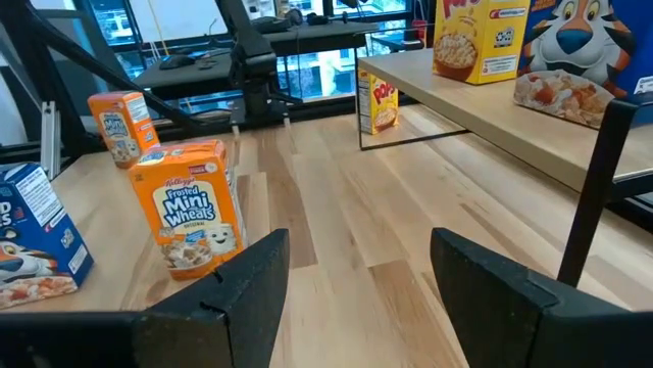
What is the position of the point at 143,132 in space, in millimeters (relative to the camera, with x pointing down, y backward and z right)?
(-86, -545, -316)

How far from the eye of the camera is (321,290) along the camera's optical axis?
0.968ft

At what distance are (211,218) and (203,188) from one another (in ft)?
0.10

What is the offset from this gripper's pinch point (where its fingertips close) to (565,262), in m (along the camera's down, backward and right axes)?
(0.021, -0.059, 0.109)

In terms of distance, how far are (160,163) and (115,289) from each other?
0.15 m

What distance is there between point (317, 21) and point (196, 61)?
485 mm

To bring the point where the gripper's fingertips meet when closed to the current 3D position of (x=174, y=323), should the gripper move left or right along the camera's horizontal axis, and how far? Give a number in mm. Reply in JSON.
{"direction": "left", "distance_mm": 32}

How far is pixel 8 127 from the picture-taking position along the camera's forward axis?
90.88 inches

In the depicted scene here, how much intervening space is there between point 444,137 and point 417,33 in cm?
211.4

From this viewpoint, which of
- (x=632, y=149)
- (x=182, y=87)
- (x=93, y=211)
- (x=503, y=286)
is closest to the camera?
(x=503, y=286)

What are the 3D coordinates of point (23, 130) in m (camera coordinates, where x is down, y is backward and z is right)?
(-0.398, -2.418, -2.288)

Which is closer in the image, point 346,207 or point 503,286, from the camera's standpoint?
point 503,286

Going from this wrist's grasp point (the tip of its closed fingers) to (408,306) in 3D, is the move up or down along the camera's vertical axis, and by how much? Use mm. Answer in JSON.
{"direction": "down", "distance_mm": 82}

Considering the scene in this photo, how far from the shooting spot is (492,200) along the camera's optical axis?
0.39 meters

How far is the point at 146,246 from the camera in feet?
1.23

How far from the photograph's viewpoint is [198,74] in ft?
3.29

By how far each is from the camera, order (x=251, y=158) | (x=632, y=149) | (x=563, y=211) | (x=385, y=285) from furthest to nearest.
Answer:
(x=251, y=158) > (x=563, y=211) > (x=385, y=285) > (x=632, y=149)

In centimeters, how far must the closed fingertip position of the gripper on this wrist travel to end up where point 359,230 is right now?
26.2

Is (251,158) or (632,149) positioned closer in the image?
(632,149)

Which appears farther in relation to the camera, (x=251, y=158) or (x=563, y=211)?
(x=251, y=158)

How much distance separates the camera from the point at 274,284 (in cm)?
8.8

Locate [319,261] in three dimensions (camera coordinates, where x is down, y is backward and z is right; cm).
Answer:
(7.6, -33.0, -1.4)

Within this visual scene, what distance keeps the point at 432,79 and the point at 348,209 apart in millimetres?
175

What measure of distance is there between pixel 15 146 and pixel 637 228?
102.3cm

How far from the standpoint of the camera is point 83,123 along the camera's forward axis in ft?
2.14

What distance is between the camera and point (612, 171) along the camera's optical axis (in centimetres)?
13.6

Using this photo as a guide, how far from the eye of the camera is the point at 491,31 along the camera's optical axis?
26.9 cm
